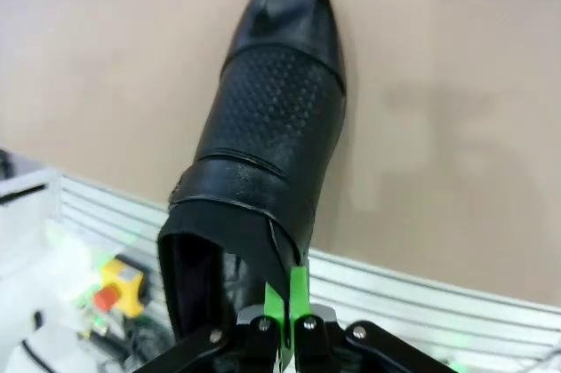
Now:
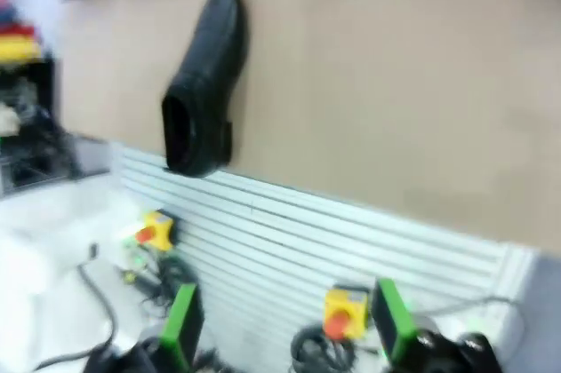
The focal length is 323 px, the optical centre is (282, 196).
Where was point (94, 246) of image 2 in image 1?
[38, 314]
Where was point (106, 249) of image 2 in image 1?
[53, 314]
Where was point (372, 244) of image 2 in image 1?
[444, 313]
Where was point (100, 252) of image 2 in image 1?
[47, 320]
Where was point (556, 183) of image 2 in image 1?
out of view
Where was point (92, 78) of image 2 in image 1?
[19, 66]
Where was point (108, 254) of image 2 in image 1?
[57, 318]
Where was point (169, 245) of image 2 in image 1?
[139, 307]
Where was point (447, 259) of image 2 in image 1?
[525, 322]
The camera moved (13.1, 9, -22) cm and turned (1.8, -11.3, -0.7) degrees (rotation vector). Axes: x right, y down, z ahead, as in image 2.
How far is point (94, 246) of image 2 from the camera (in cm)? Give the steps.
In image 1: (38, 314)
Lens distortion: too large to triangulate
Depth ≈ 71.2 cm
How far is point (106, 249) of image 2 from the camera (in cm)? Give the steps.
In image 1: (53, 314)
Lens distortion: too large to triangulate
Depth ≈ 75.5 cm
